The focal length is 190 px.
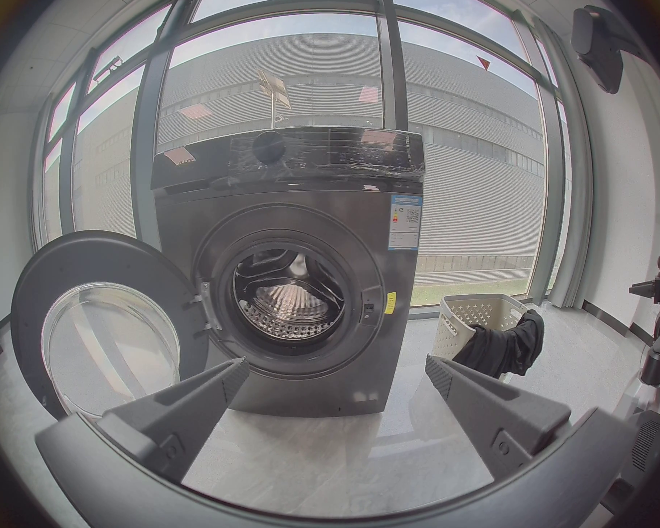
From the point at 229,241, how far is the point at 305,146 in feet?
0.77

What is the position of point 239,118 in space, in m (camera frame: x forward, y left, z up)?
(0.798, 0.491, 0.786)

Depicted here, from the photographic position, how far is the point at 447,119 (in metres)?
0.80

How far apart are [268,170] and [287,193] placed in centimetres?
5.4

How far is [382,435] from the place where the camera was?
1.542 ft

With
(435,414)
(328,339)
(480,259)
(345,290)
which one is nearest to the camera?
(345,290)

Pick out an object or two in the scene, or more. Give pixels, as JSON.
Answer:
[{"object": "washing machine", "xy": [289, 276]}]

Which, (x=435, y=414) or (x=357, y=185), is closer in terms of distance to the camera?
(x=357, y=185)

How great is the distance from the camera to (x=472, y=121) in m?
0.80

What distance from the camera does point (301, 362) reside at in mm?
449

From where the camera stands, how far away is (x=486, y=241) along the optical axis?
104.9 cm

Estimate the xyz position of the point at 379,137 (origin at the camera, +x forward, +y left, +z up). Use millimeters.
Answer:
(299, -89, 232)

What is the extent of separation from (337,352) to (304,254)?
0.857 ft

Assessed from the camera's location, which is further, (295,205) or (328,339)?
(328,339)

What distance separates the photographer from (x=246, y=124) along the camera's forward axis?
32.08 inches

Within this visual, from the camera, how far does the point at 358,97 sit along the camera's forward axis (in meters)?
0.78

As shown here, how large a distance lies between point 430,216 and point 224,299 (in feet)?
3.53

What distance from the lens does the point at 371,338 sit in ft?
1.42
